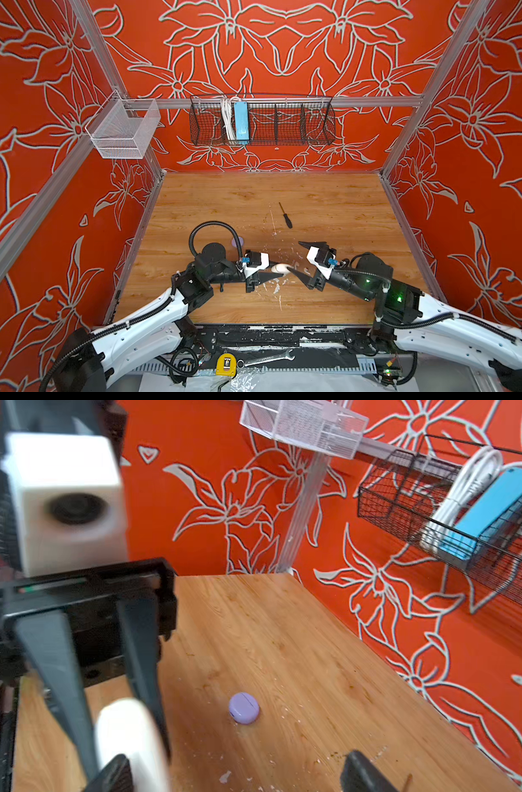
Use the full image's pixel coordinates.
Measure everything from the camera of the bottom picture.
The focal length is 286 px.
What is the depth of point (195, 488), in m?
0.71
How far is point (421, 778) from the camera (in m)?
0.45
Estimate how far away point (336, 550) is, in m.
0.82
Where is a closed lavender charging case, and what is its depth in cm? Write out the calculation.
Position in the image: (244, 707)
Edges: (234, 695), (253, 721)
Apparent size = √((253 − 234)² + (721 − 695)²) = 32 px
Actual size ≈ 4.8 cm
Depth = focal length × actual size / apparent size = 286 × 4.8 / 32 = 42.9 cm
